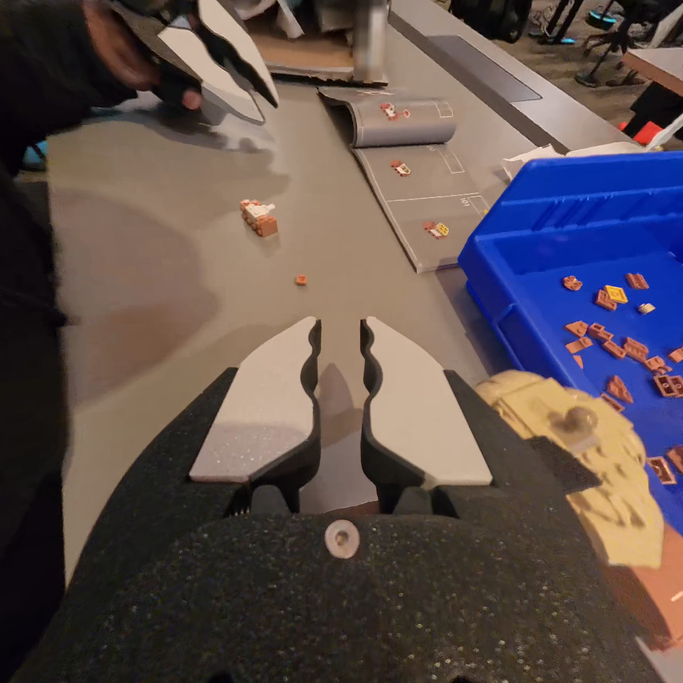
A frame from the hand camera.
Prompt: What depth does the camera see pixel (29,36) at? (Unit: mm) Roughly is fine.
Response: 242 millimetres

Prompt: Out of pixel (387,231) and the blue bin at (487,259), which one is the farther away?
Response: Pixel (387,231)

Prompt: Judge whether pixel (409,228) lies more than 440 millimetres away from the camera. Write 1 for yes and 0 for no.
Response: 0

Prompt: Work out how far pixel (354,341) is from the camera's viewpoint. (Unit: mm) Roughly is fine.
Response: 217 millimetres

Prompt: How far is it from pixel (359,616) over to the blue bin at (487,259)? (Unit: mm) Roughly is fine.
Response: 216 millimetres

Prompt: Could you figure out which of pixel (602,145) and pixel (359,616) is farther away?
Response: Pixel (602,145)

Prompt: I'd like the distance from the camera to pixel (334,370). (Unit: mm) Roughly is fine.
Response: 205 millimetres

